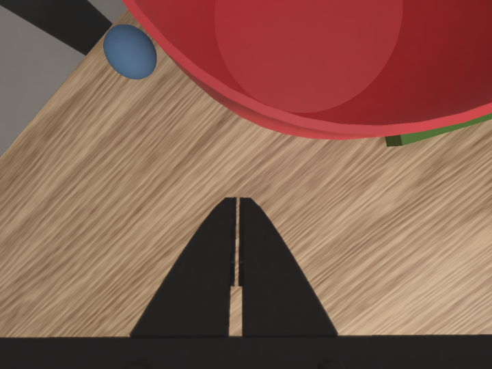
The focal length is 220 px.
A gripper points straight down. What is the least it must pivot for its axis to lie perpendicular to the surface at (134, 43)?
36 degrees
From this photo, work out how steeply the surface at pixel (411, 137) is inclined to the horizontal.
0 degrees
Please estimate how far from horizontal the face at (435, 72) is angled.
74 degrees
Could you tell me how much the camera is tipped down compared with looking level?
82 degrees
